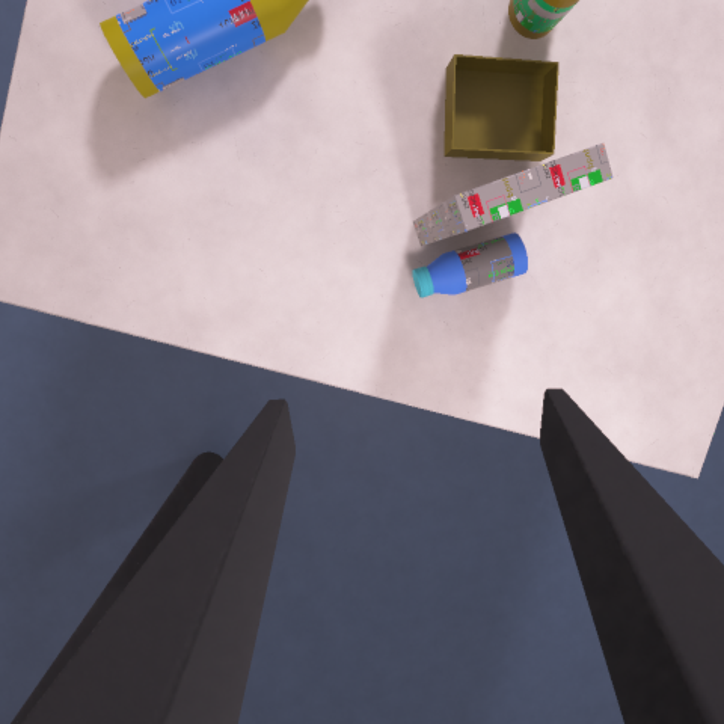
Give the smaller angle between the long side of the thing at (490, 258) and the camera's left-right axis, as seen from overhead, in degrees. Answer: 17
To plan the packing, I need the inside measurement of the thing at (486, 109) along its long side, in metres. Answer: 0.101
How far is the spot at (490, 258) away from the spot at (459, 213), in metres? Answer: 0.155
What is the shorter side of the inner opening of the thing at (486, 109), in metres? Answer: 0.082
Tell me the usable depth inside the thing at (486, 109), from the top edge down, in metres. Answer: 0.033
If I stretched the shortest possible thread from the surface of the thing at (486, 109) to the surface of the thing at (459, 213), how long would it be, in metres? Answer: 0.024
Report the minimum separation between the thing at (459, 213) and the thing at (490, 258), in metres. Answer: 0.014
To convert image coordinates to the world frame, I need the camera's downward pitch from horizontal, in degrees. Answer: 81
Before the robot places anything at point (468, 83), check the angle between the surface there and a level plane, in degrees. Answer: 0
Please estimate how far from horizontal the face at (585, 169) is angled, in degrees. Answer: 0
